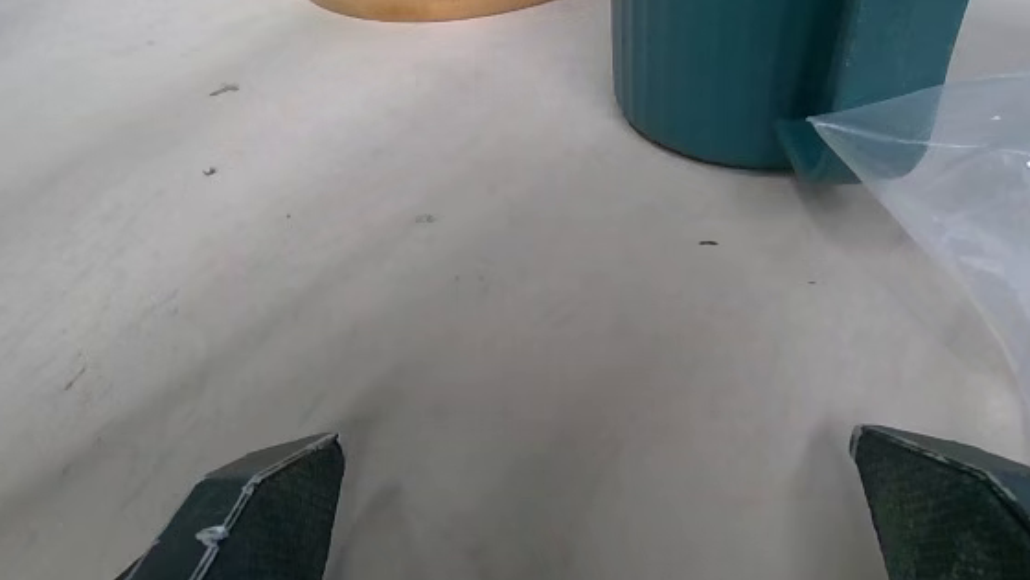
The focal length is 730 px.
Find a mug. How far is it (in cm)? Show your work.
Location: (755, 45)
Edges: (613, 56), (949, 56)
Size in the image = 949 − 613 = 336 px
Physical size ≈ 6.8 cm
Depth = focal length × physical size ÷ size in the image = 730 × 6.8 ÷ 336 = 14.8 cm
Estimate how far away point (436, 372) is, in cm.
12.6
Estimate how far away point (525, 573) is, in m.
0.10
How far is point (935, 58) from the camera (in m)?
0.13
